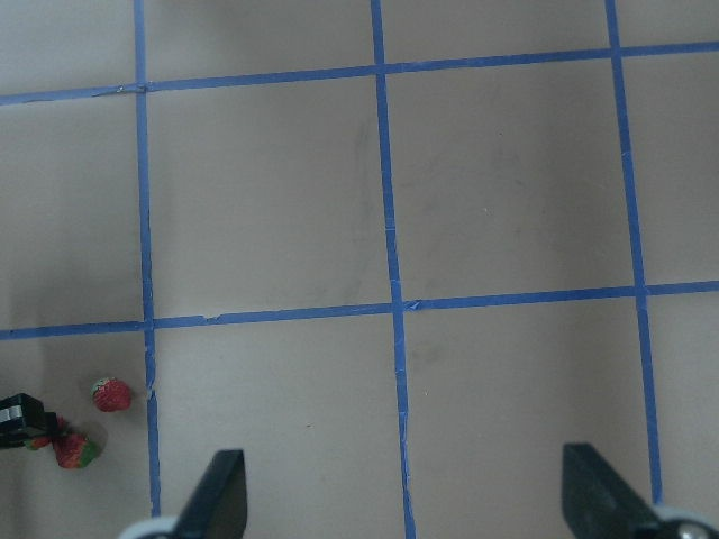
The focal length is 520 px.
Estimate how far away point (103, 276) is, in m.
0.513
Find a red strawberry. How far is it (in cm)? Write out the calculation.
Position in the image: (110, 392)
Opposite edges: (111, 377), (111, 411)
Apparent size = 411 - 377 = 34 px
Real size ≈ 3.1 cm
Depth = focal length * real size / apparent size = 520 * 3.1 / 34 = 47.4 cm
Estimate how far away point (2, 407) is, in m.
0.402
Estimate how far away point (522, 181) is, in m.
0.513
